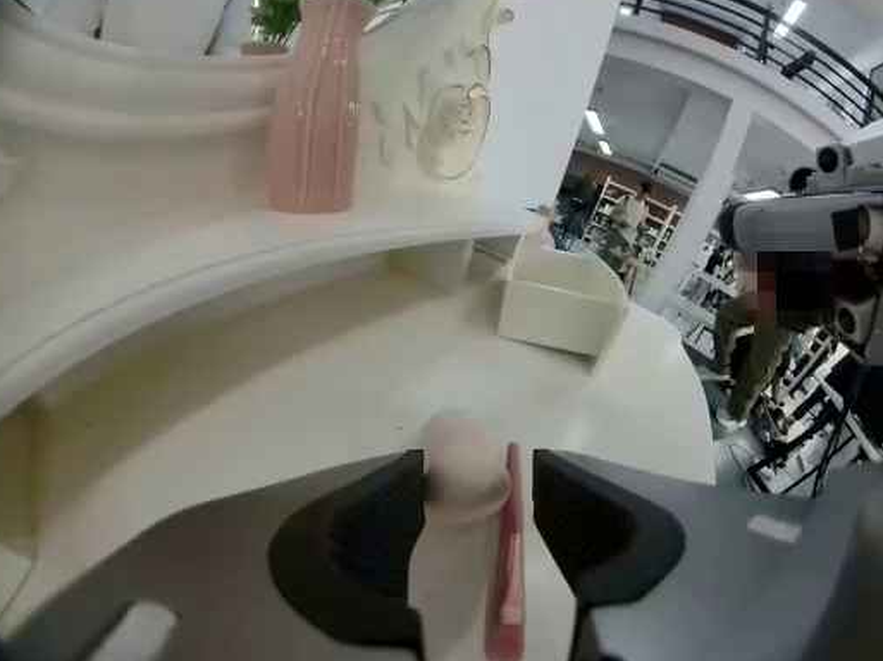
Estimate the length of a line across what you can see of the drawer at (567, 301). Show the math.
Real size ≈ 10.4 cm
Edges: (503, 285), (622, 315)
Size in the image = √((622 − 503)² + (315 − 285)²) = 123 px
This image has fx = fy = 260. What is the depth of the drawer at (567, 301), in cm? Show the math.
Distance = focal length × real size / size in the image = 260 × 10.4 / 123 = 22.0 cm
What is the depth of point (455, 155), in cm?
29.1
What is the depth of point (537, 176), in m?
0.64
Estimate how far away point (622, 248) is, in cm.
265.2
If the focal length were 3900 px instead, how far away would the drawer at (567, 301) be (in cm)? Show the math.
Distance = focal length × real size / size in the image = 3900 × 10.4 / 123 = 329.8 cm
